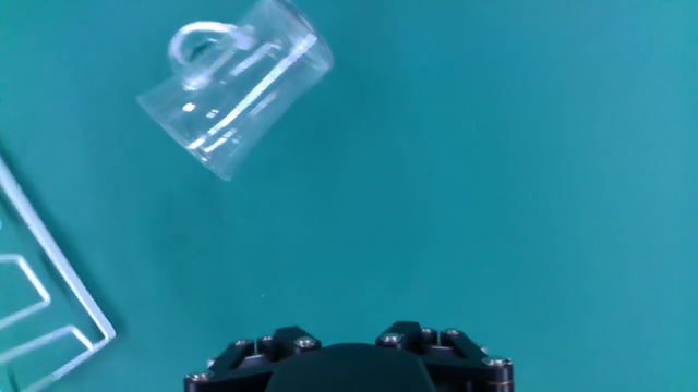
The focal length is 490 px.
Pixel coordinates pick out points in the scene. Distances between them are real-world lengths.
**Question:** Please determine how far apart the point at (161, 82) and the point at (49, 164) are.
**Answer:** 0.122 m

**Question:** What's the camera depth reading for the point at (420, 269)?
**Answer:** 0.438 m

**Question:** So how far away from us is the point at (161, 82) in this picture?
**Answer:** 0.430 m

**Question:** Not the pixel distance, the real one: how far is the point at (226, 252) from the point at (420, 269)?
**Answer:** 0.172 m

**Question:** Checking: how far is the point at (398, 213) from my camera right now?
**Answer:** 0.437 m

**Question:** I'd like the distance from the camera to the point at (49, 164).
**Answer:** 0.430 m

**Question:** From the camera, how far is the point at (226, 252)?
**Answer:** 0.434 m

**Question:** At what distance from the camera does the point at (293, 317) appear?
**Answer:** 0.436 m

